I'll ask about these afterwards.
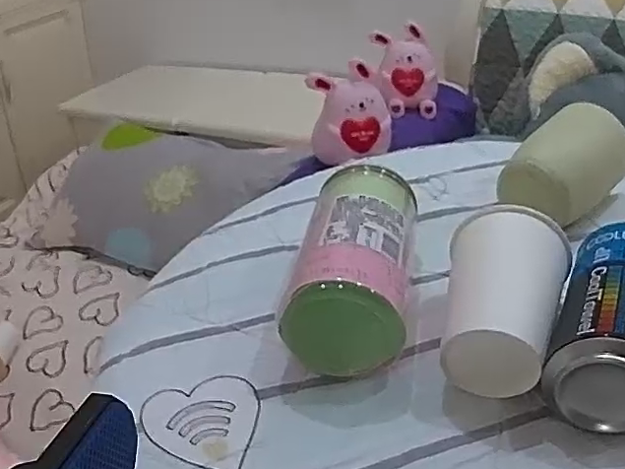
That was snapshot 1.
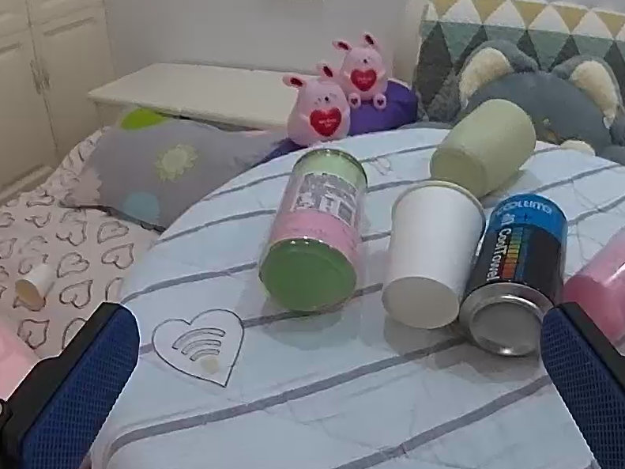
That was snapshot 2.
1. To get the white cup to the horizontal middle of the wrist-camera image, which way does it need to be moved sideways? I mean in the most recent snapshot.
left
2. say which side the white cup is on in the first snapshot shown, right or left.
right
